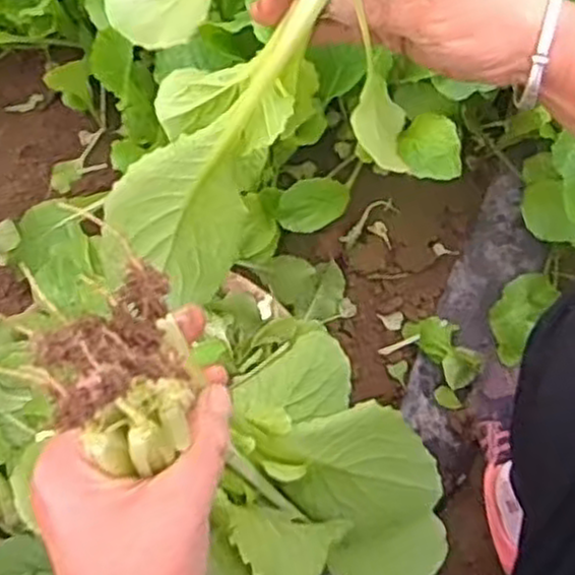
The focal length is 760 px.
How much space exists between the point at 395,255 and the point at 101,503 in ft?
2.099

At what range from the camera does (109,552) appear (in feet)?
0.937

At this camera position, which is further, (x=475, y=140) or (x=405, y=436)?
(x=475, y=140)

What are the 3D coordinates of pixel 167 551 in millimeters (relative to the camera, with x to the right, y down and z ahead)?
(-44, 97, 291)

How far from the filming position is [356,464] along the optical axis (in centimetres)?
45.4

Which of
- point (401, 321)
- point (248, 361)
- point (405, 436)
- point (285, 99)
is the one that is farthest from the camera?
point (401, 321)

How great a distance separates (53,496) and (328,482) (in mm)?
191

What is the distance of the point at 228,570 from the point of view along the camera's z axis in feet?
1.243

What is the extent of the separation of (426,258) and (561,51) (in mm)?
543

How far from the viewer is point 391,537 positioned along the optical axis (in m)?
0.474

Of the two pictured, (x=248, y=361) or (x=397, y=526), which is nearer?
(x=397, y=526)

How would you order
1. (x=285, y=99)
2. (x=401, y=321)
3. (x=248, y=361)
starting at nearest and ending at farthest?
(x=285, y=99) < (x=248, y=361) < (x=401, y=321)

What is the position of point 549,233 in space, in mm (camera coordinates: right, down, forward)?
(269, -56, 766)

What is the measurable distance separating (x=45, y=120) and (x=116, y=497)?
2.569 feet

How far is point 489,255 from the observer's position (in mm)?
863

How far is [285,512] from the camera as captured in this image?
412mm

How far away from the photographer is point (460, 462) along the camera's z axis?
79.8 cm

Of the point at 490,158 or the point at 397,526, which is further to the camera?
the point at 490,158

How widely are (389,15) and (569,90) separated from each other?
0.095 m

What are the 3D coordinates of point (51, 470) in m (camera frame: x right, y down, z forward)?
(-0.089, 0.069, 0.297)

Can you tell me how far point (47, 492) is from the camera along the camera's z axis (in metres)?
0.294

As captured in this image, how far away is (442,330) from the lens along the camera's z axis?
2.742ft

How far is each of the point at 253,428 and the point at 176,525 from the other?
8.3cm
